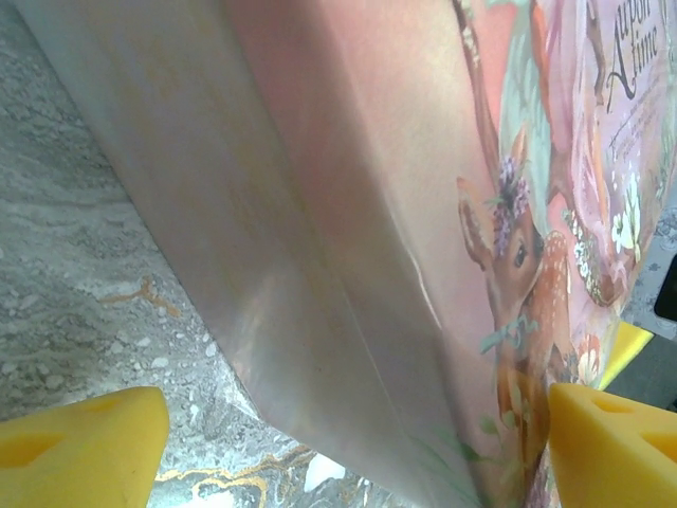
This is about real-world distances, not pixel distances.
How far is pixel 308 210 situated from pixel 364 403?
0.044 m

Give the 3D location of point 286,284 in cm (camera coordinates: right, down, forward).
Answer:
(-1.1, 0.6, 7.9)

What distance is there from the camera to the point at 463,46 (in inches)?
2.51

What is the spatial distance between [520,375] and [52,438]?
0.279 ft

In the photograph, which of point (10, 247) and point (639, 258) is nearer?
point (10, 247)

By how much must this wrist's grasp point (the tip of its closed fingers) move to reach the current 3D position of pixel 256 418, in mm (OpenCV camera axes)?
(-30, 19, 45)

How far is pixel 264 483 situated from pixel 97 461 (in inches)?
3.31

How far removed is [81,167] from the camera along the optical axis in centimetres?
9.9

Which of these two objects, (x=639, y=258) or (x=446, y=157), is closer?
(x=446, y=157)

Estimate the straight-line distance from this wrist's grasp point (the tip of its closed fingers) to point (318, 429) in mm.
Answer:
19

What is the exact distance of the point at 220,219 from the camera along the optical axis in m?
0.082

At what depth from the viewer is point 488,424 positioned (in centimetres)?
7.2

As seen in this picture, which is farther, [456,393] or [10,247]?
[10,247]

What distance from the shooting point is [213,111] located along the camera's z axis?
0.064m

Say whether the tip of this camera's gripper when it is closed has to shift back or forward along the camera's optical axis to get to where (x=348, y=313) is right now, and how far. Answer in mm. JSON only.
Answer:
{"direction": "back", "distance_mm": 22}

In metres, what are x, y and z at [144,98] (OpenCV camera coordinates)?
(-0.037, -0.029, 0.076)

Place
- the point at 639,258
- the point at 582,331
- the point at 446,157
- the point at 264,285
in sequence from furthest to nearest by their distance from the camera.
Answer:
the point at 639,258, the point at 582,331, the point at 264,285, the point at 446,157

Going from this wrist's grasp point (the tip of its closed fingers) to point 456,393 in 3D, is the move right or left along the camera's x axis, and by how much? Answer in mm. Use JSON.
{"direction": "right", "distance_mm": 16}

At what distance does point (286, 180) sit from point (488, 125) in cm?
3.5

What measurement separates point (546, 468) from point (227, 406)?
9.0 cm

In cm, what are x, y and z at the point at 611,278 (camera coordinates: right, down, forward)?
(8.2, 0.7, 12.6)

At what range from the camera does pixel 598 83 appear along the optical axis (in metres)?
0.108

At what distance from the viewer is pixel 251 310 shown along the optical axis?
97mm

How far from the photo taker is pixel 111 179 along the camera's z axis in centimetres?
10.4

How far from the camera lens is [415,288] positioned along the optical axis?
0.059 meters

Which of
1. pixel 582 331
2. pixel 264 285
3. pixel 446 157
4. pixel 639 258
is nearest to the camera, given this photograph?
pixel 446 157

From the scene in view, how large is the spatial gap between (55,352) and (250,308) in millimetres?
48
